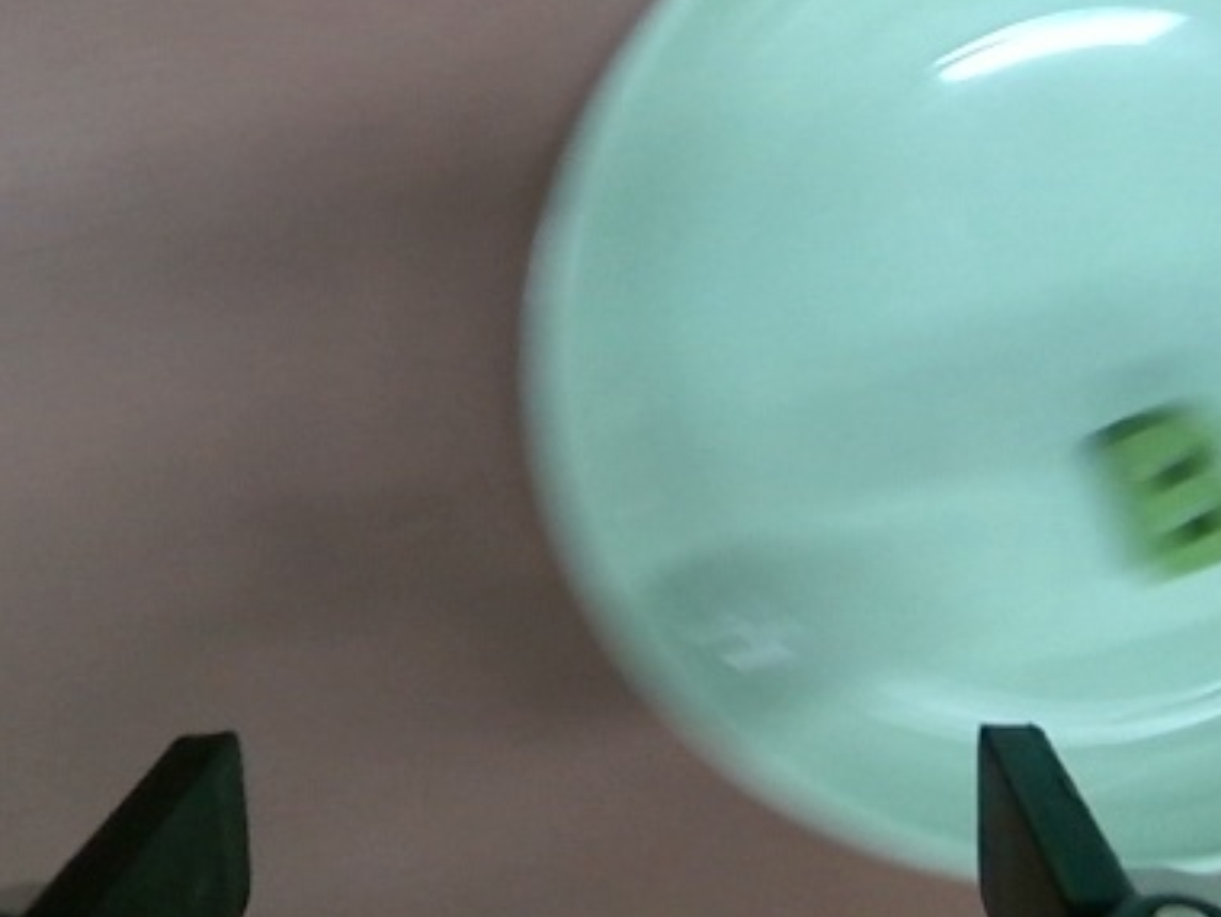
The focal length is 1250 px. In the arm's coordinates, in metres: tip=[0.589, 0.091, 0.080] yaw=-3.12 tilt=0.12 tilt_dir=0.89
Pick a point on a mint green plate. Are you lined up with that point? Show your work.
Mint green plate: at (1116, 283)
Where the gripper would land: (662, 535)
Error right in the picture ≈ 0.083 m
Error up in the picture ≈ 0.047 m
Picture right, in the arm's axes = (cos(yaw), sin(yaw)) = (cos(-3.12), sin(-3.12)) = (-1.000, -0.022)
Picture up, in the arm's axes = (-sin(yaw), cos(yaw)) = (0.022, -1.000)
Move = error right × picture right + error up × picture up = 0.083 × (-1.000, -0.022) + 0.047 × (0.022, -1.000) = (-0.082, -0.049) m
New position = tip + move = (0.589, 0.091) + (-0.082, -0.049) = (0.507, 0.042) m
Distance to move = √((-0.082)² + (-0.049)²) = 0.096 m
Lined up (within 0.02 m)? 0.096 ≥ 0.02, so no
